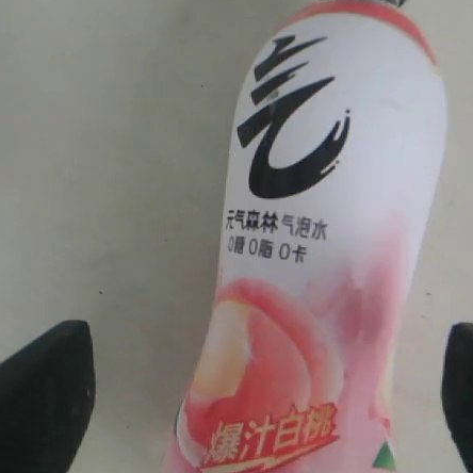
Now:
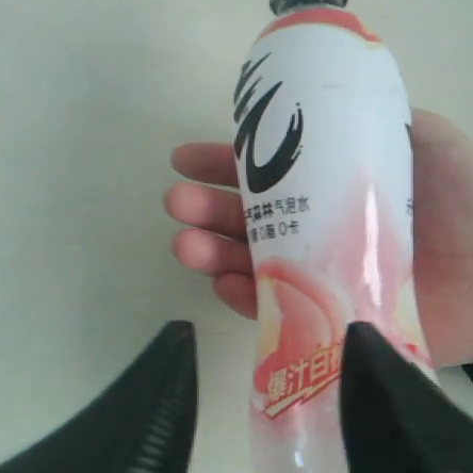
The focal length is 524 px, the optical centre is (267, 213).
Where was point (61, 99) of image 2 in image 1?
out of view
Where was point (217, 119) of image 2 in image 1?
out of view
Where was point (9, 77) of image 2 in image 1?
out of view
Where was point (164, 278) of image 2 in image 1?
out of view
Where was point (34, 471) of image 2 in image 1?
on the gripper
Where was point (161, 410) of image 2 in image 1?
on the gripper
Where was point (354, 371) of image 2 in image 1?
on the gripper
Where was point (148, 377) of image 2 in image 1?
on the gripper
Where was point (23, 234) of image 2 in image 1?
out of view
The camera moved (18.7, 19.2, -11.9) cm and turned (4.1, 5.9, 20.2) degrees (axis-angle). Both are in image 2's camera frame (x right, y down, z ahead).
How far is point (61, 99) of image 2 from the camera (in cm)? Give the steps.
Match in image 1: out of view, so can't triangulate
Depth by eye ≈ 29.4 cm
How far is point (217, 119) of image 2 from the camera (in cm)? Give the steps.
Match in image 1: out of view, so can't triangulate
Depth by eye ≈ 29.7 cm
